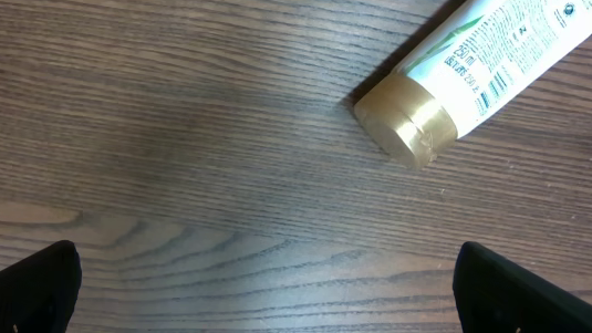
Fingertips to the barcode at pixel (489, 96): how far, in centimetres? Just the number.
14.5

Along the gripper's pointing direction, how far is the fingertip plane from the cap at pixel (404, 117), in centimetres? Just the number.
8.6

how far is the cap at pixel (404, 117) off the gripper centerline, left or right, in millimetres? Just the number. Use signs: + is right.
68

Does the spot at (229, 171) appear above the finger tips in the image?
yes

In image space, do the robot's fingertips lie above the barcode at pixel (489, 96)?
no

